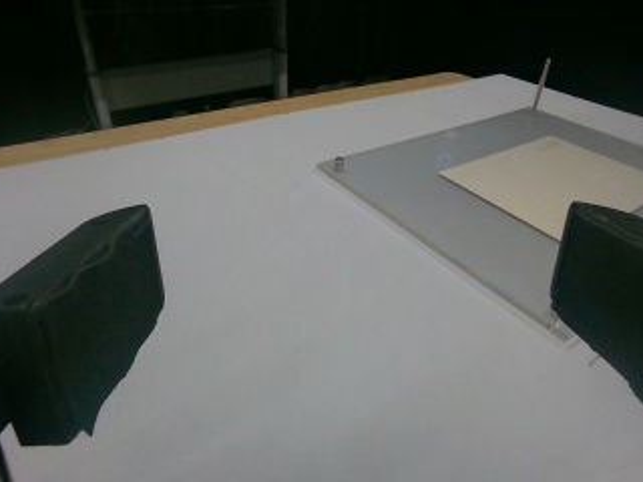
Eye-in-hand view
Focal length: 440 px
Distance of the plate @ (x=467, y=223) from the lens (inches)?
13.2 inches

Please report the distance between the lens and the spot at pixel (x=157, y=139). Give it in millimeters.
441 millimeters

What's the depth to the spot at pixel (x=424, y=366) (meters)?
0.224 meters

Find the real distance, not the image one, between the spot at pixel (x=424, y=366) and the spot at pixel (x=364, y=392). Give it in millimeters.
37 millimeters

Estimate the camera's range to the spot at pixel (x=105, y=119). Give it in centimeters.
162.4 centimeters

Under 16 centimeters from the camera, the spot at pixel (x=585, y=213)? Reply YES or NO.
YES

